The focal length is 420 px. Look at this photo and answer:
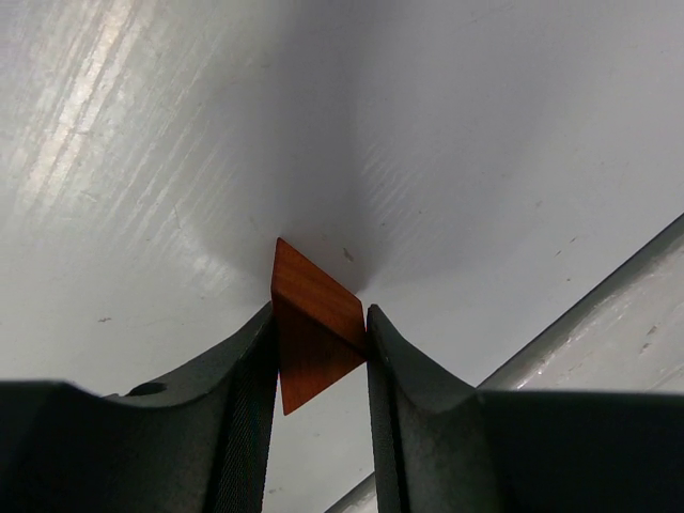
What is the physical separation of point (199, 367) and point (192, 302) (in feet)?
0.226

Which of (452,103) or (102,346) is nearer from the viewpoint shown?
(452,103)

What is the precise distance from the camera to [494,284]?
0.566 ft

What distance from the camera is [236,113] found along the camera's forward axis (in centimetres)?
11.6

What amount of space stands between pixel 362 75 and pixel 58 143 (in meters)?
0.086

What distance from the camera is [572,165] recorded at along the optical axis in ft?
0.477

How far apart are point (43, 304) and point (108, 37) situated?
0.091 meters

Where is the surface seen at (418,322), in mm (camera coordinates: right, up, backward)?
(33, -27, -177)

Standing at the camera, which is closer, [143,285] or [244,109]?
[244,109]

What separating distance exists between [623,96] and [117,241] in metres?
0.169

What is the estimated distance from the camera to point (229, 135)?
11.9cm

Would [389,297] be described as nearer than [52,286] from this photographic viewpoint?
No

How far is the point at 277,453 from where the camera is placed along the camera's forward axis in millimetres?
216

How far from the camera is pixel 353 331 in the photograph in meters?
0.139

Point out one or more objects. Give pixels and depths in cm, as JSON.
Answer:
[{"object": "reddish-brown triangular wedge", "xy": [312, 331], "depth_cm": 12.9}, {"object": "worktop", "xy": [480, 160], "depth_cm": 13.8}]

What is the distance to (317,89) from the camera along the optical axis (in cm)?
11.6

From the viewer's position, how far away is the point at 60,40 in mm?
100

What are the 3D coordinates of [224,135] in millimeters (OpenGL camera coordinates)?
(-33, 35, -119)
